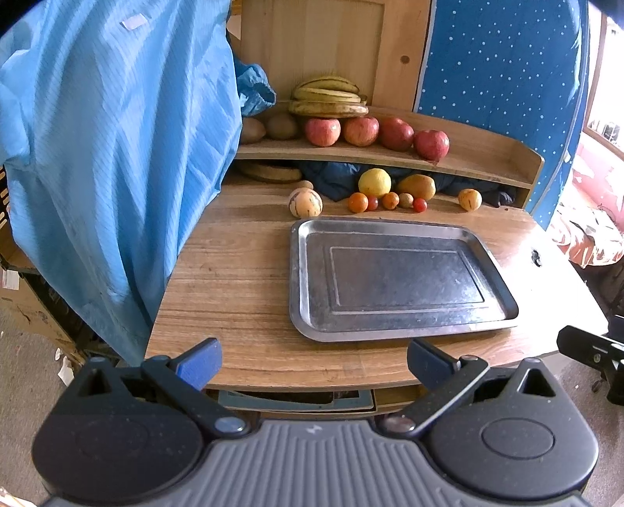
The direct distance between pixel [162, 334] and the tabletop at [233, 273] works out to 0.112 metres.
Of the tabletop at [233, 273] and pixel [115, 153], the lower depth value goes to pixel [115, 153].
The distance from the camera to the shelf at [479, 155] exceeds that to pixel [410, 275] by 0.186 metres.
